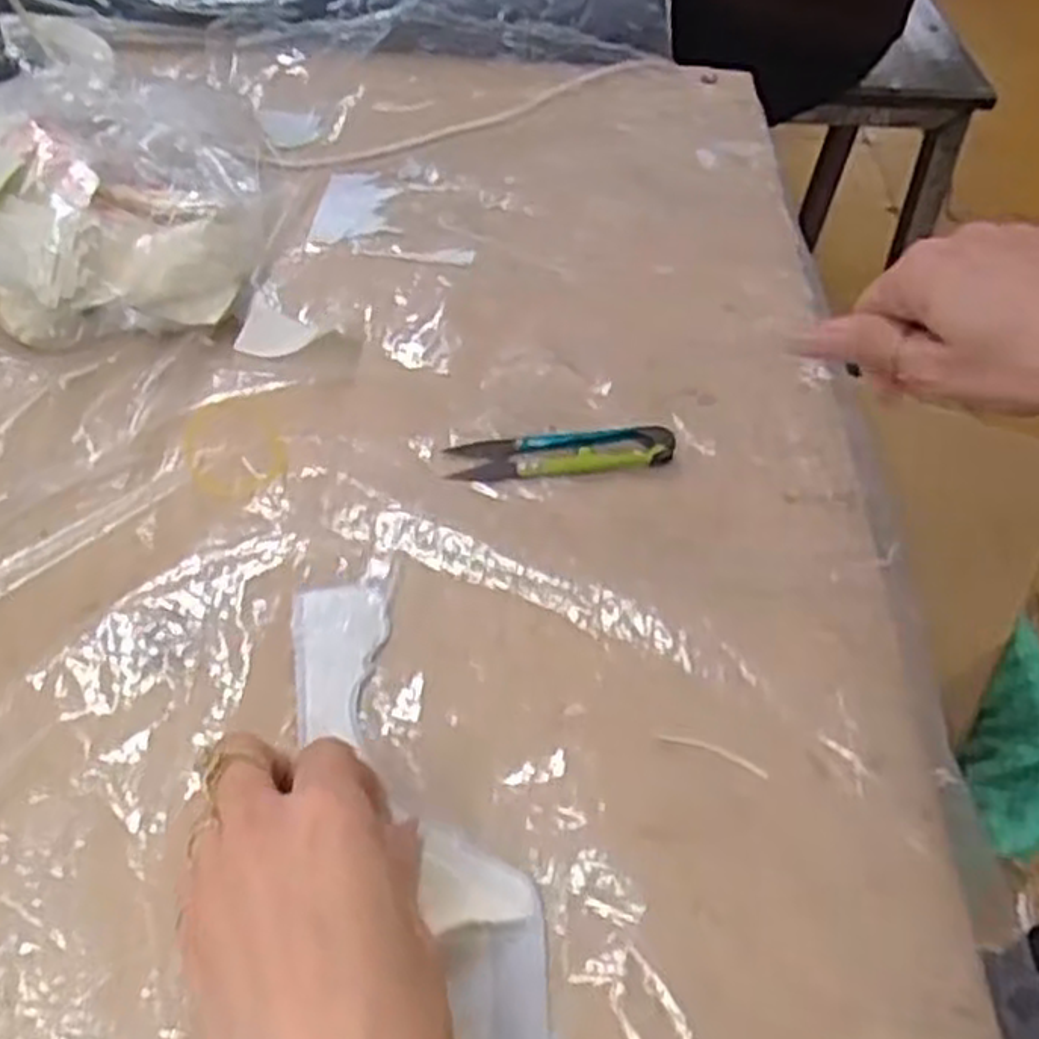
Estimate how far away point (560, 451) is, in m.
0.457
